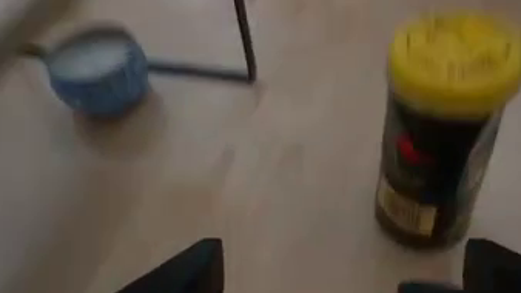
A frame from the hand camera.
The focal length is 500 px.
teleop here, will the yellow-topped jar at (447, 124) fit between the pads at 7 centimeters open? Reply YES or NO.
YES
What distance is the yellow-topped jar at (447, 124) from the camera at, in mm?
Estimated at 180 millimeters.
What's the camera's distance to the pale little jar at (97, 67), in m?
I'd say 0.31 meters.
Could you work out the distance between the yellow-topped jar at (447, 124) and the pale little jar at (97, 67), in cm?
Best guess: 22 centimeters.
